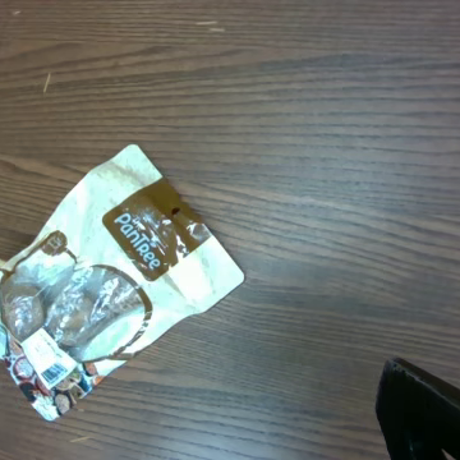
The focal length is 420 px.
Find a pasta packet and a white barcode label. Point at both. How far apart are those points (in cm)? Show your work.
Pasta packet: pixel (125, 267), depth ≈ 34.7 cm
White barcode label: pixel (53, 363), depth ≈ 36.8 cm
Offset across the image ≈ 11.1 cm
Depth offset = 36.8 − 34.7 = 2.1 cm
Straight-line distance = √(offset across the image² + depth offset²) = √(11.1² + 2.1²) = 11.3 cm
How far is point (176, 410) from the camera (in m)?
0.354
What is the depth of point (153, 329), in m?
0.355
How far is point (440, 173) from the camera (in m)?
0.309
